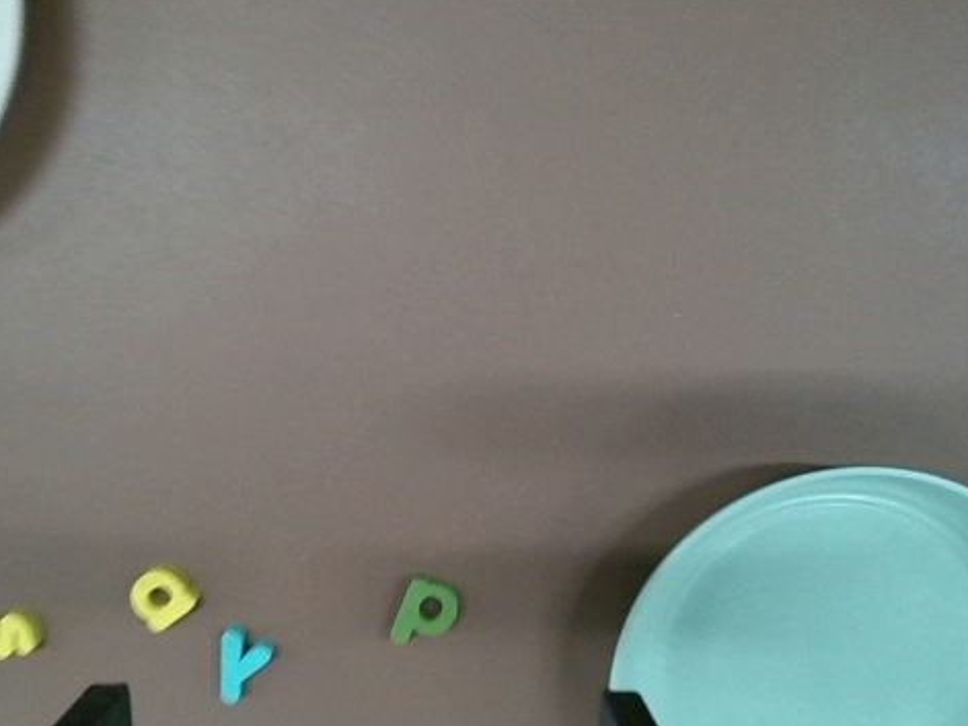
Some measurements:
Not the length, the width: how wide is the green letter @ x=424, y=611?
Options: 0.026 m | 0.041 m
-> 0.026 m
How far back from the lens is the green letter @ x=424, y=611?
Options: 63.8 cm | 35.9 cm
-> 35.9 cm
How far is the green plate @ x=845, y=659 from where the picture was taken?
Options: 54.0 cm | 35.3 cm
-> 35.3 cm
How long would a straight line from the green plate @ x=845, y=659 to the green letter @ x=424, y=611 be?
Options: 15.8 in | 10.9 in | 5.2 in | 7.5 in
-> 7.5 in
